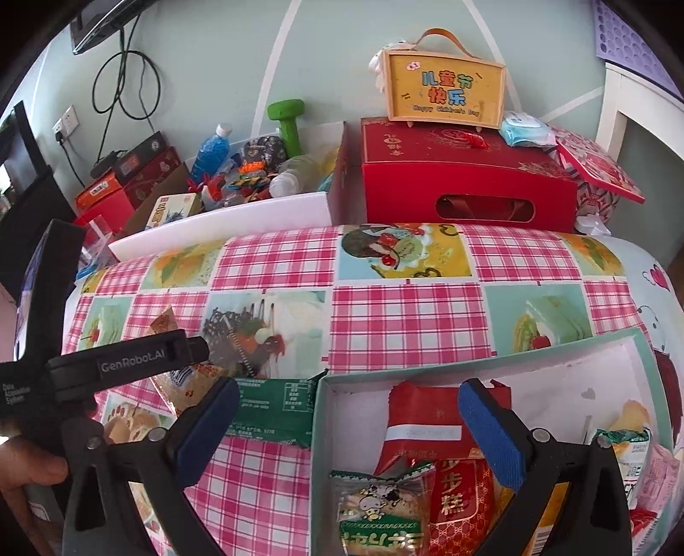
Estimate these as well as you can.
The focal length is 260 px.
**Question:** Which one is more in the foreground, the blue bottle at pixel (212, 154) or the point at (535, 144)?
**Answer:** The point at (535, 144).

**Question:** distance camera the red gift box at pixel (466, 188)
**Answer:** 28.7 cm.

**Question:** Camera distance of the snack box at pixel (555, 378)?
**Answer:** 14.9 cm.

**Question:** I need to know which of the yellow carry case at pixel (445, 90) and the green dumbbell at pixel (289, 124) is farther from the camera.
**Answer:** The green dumbbell.

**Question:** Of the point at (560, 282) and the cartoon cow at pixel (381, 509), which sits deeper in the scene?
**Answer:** The point at (560, 282).

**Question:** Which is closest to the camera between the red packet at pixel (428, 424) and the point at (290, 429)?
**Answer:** The red packet at pixel (428, 424).

